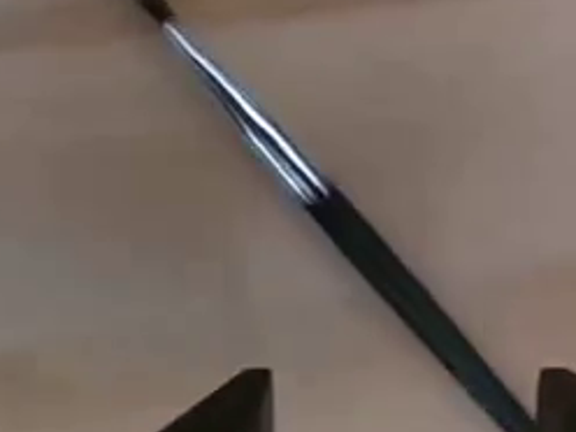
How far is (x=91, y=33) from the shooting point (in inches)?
4.40

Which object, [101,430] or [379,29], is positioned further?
[101,430]

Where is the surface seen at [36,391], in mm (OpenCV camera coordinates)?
(-45, 32, 135)

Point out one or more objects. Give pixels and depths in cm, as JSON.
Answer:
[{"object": "brush", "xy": [286, 177], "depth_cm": 12.4}]

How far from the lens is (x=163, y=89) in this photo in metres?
0.116

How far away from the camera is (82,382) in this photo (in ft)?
0.446

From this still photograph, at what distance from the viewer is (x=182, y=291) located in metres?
0.131

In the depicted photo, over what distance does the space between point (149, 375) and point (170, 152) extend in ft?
0.141

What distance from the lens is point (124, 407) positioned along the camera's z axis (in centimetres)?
13.9

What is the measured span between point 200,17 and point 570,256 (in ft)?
0.259

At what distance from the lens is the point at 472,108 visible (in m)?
0.123

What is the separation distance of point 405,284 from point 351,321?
0.040ft

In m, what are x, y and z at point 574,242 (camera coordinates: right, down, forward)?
(0.053, 0.005, 0.136)

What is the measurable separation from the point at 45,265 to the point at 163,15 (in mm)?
45

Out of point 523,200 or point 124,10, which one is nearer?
point 124,10

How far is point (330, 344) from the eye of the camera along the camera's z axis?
13.9 cm

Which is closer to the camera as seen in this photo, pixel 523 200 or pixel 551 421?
pixel 551 421

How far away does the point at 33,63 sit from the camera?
11.3 cm
